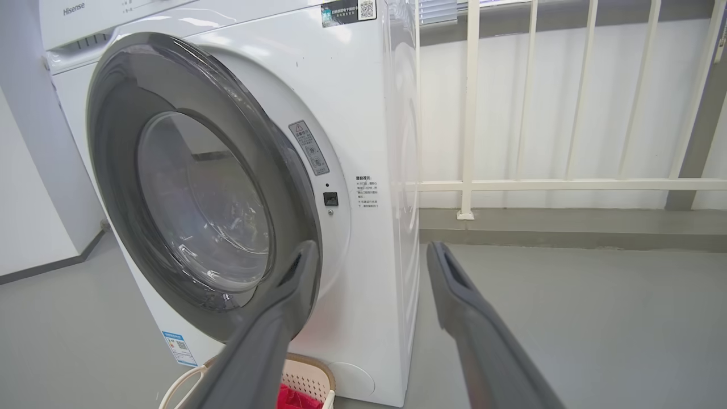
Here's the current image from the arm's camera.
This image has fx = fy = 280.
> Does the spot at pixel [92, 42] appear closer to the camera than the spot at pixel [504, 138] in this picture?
yes
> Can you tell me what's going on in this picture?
A gripper's two dark fingers reach toward a white front-loading washing machine with its round door ajar, with a basket holding something red below and a pale railing along the wall to the right.
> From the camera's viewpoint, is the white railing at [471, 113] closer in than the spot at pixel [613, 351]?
no
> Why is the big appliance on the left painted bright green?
It isn't green; the appliance is white.
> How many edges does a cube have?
A cube has 12 edges.
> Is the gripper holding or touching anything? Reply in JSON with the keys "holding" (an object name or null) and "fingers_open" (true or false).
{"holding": null, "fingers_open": true}
